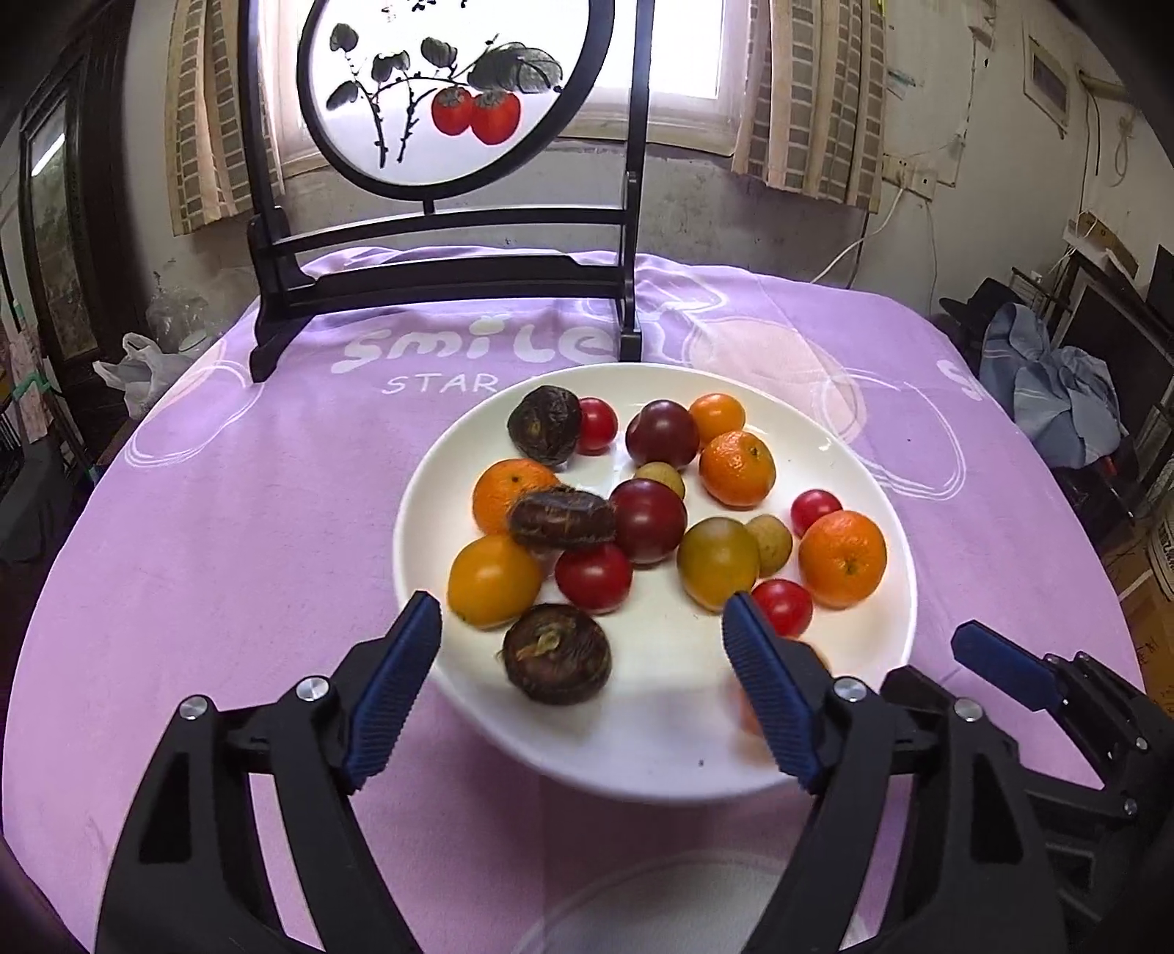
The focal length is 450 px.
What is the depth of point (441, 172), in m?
0.29
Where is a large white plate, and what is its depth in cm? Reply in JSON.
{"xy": [658, 737], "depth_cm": 15.5}
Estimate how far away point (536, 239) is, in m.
0.92
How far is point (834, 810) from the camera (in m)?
0.04
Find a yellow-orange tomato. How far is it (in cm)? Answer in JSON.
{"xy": [495, 577], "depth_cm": 17.0}
